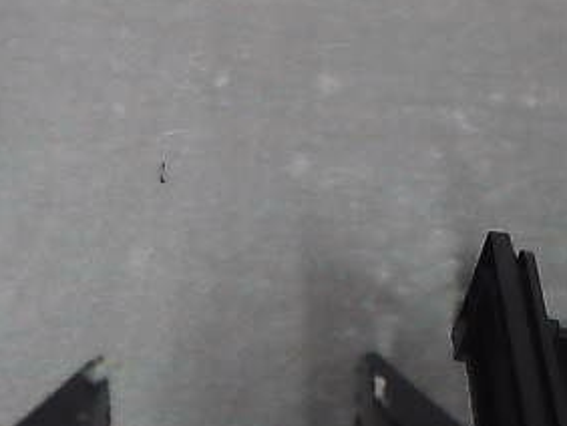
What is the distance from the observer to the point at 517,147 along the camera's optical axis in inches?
21.02

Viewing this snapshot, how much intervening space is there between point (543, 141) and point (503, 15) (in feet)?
0.40

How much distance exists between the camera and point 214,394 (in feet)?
1.36

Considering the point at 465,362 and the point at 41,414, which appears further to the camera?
the point at 465,362

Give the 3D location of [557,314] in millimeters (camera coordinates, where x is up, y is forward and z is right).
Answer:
(-49, 457, 133)

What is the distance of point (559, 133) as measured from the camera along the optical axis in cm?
54.4

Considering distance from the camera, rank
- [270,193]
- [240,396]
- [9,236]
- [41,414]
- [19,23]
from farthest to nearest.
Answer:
[19,23], [270,193], [9,236], [240,396], [41,414]

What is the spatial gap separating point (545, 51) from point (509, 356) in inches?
11.92

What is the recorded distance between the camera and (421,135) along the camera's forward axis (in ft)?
1.76

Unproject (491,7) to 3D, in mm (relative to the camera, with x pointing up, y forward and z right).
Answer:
(141, 625, 142)

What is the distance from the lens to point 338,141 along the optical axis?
53.0cm

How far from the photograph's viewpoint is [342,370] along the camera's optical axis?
0.43m

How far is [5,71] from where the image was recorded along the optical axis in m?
0.56

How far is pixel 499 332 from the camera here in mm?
368

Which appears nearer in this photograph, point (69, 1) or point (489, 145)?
point (489, 145)

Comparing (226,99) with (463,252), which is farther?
(226,99)

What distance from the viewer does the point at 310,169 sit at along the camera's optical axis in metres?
0.51

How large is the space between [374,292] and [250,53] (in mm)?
198

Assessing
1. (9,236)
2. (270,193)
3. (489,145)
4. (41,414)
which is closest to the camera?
(41,414)

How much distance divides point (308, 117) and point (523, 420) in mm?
259

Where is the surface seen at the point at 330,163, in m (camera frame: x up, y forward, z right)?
(0.028, 0.517, 0.027)

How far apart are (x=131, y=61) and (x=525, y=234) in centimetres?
25.9

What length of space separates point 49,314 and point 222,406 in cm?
9.7
